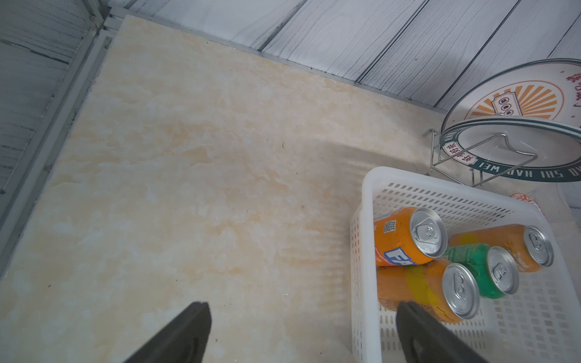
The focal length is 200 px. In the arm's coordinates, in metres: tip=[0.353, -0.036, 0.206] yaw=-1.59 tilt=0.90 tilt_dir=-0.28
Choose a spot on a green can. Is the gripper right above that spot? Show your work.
Green can: at (489, 261)
Where the gripper would land: (251, 289)
Offset right in the picture ≈ 0.272 m
Offset up in the picture ≈ 0.029 m
Picture right, in the arm's axes = (cos(yaw), sin(yaw)) = (cos(-1.59), sin(-1.59)) = (-0.019, -1.000)
Picture up, in the arm's axes = (-sin(yaw), cos(yaw)) = (1.000, -0.019)
Move = offset right * picture right + offset up * picture up = 0.272 * (-0.019, -1.000) + 0.029 * (1.000, -0.019) = (0.024, -0.273) m
New position = tip + move = (0.353, -0.036) + (0.024, -0.273) = (0.377, -0.309) m
Distance to move = sqrt(0.024^2 + (-0.273)^2) = 0.274 m
Lined up (within 0.02 m)? 0.274 >= 0.02, so no
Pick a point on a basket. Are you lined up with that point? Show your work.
Basket: at (525, 327)
Where the gripper would land: (251, 289)
Offset right in the picture ≈ 0.417 m
Offset up in the picture ≈ -0.055 m
Picture right, in the arm's axes = (cos(yaw), sin(yaw)) = (cos(-1.59), sin(-1.59)) = (-0.019, -1.000)
Picture up, in the arm's axes = (-sin(yaw), cos(yaw)) = (1.000, -0.019)
Move = offset right * picture right + offset up * picture up = 0.417 * (-0.019, -1.000) + (-0.055) * (1.000, -0.019) = (-0.063, -0.416) m
New position = tip + move = (0.353, -0.036) + (-0.063, -0.416) = (0.290, -0.452) m
Distance to move = sqrt((-0.063)^2 + (-0.416)^2) = 0.421 m
Lined up (within 0.02 m)? 0.421 >= 0.02, so no
